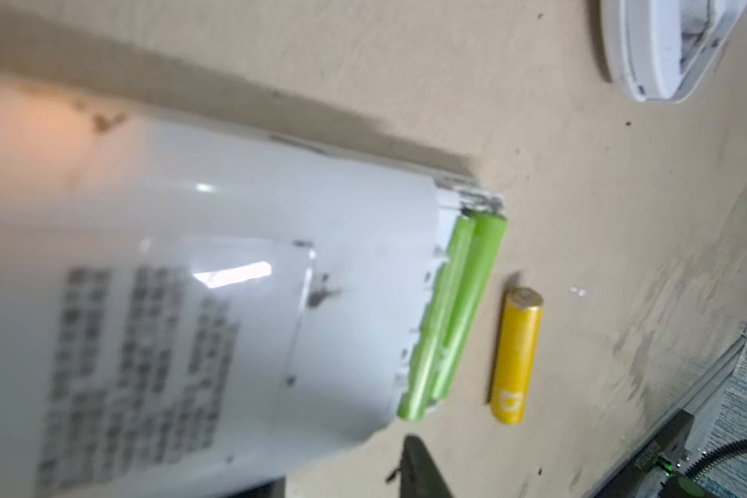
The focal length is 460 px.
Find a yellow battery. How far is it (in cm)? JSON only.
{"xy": [522, 308], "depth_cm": 13.6}
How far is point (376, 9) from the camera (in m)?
0.080
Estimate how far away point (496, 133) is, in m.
0.113
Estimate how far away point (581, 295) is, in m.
0.178
